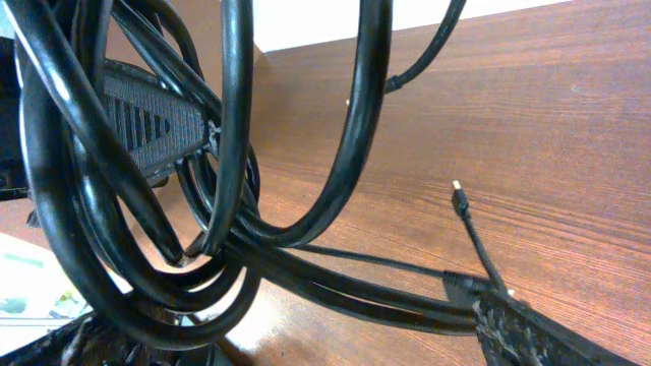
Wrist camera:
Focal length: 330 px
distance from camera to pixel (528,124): 45.7 centimetres
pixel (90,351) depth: 6.6 centimetres
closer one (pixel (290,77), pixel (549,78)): Pixel (549,78)
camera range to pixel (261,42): 107.2 centimetres
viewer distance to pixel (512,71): 52.2 centimetres
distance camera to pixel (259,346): 49.4 centimetres
